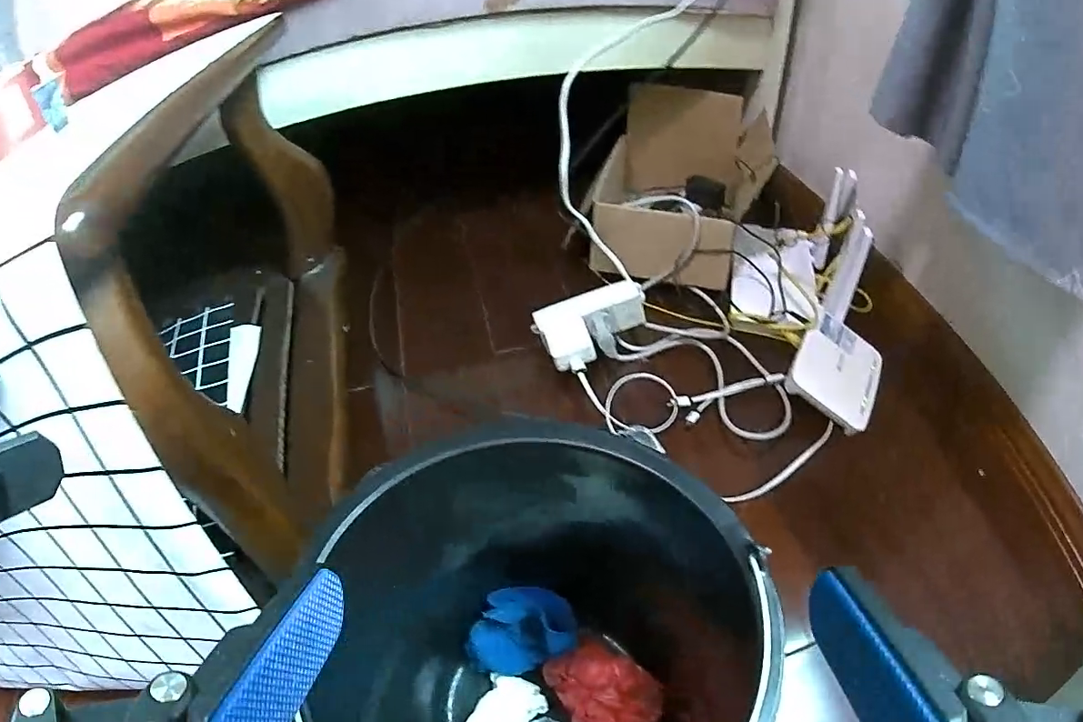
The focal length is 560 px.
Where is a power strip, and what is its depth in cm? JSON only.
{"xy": [586, 324], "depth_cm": 65.7}
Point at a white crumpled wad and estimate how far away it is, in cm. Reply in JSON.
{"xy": [500, 720], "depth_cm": 39.0}
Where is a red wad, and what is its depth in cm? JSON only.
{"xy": [605, 696], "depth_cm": 38.8}
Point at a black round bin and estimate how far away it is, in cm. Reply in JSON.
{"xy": [531, 427], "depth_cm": 31.2}
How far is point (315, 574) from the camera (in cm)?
9.8
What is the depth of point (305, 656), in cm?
8.8
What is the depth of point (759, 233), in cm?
79.1
